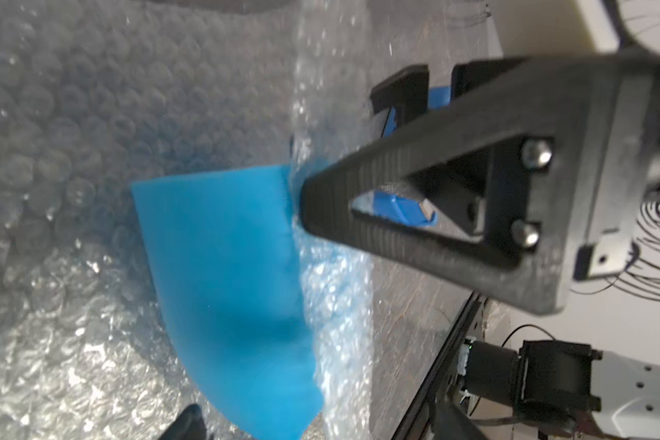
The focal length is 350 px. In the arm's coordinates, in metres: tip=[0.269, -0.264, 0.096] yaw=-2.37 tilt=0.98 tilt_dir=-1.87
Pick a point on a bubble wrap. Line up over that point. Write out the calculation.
Bubble wrap: pixel (16, 93)
Going straight down, the gripper lands at: (261, 382)
Gap right in the picture ≈ -0.043 m
Gap up in the picture ≈ 0.085 m
Picture right, in the arm's axes = (cos(yaw), sin(yaw)) = (cos(-2.37), sin(-2.37)) = (-0.717, -0.697)
Picture up, in the arm's axes = (-sin(yaw), cos(yaw)) = (0.697, -0.717)
Move = gap right × picture right + gap up × picture up = -0.043 × (-0.717, -0.697) + 0.085 × (0.697, -0.717) = (0.090, -0.031) m
New position = tip + move = (0.269, -0.264) + (0.090, -0.031) = (0.359, -0.295) m
Distance to move = √(0.090² + (-0.031)²) = 0.095 m
Already lined up (within 0.02 m)? 0.095 ≥ 0.02, so no
